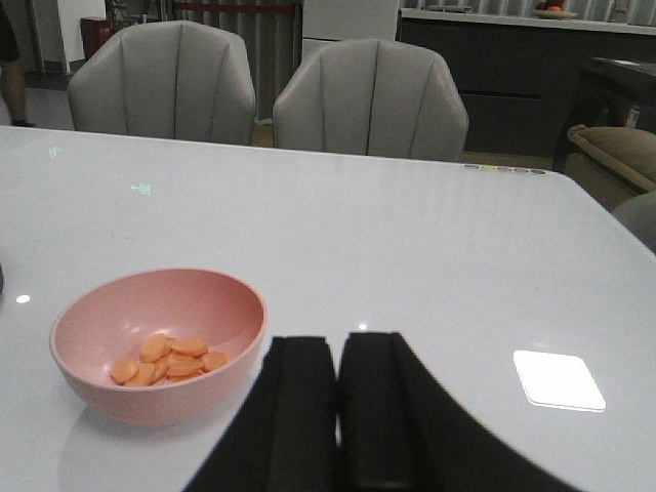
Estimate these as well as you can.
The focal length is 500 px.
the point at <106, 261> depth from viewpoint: 51.7 centimetres.
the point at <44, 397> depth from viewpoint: 34.6 centimetres.
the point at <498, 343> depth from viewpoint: 44.1 centimetres.
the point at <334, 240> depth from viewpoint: 60.3 centimetres.
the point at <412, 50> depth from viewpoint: 130.1 centimetres.
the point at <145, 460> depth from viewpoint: 30.7 centimetres.
